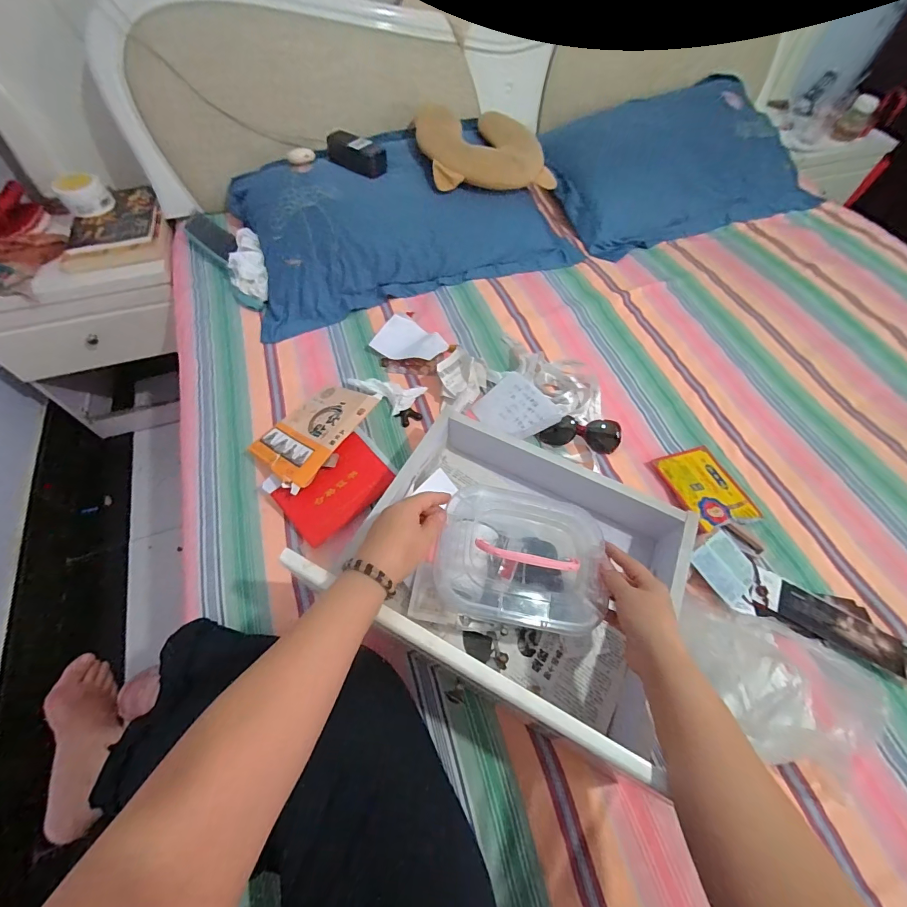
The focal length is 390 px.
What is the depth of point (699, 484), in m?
0.618
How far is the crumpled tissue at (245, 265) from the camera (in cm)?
83.1
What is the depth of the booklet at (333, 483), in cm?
60.1
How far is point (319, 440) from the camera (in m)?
0.623
